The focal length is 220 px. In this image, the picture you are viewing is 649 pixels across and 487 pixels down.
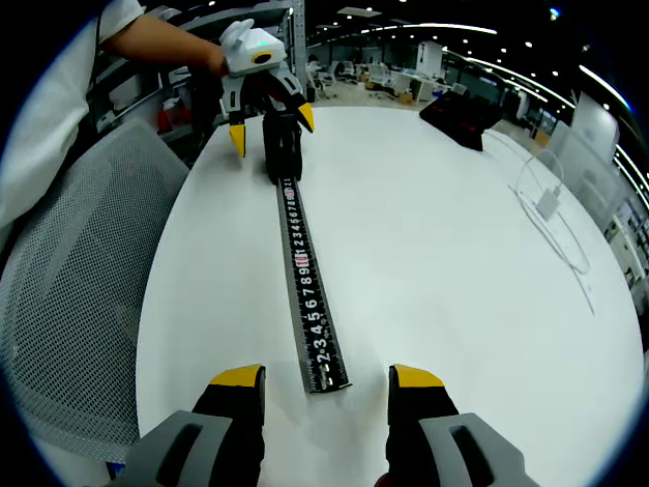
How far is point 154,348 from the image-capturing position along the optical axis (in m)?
0.128

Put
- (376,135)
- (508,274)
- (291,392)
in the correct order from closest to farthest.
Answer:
(291,392), (508,274), (376,135)

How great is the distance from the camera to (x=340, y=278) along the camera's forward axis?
17.7cm

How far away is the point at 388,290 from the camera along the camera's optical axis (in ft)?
0.553

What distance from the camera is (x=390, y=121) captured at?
17.21 inches

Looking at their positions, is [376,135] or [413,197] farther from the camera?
[376,135]

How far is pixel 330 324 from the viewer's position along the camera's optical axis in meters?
0.142

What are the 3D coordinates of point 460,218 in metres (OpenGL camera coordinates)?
(0.162, 0.033, -0.226)

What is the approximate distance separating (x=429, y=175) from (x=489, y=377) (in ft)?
0.872

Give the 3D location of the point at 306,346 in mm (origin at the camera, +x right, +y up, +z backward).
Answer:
(-12, -67, -131)

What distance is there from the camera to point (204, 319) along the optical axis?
151 mm

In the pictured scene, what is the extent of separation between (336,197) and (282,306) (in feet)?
0.454

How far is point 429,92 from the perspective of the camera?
2.991 m

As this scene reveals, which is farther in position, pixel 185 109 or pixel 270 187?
pixel 185 109

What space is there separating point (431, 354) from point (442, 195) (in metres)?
0.203

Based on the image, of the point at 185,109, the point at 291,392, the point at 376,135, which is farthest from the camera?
the point at 185,109

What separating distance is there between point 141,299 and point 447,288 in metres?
0.333

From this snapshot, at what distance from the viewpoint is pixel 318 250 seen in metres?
0.195

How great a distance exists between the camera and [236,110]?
0.248 metres

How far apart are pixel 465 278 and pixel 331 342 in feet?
0.454

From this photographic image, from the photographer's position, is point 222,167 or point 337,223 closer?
point 337,223

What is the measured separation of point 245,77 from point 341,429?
0.406 metres

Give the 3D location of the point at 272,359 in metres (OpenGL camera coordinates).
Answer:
(-0.036, -0.080, -0.134)
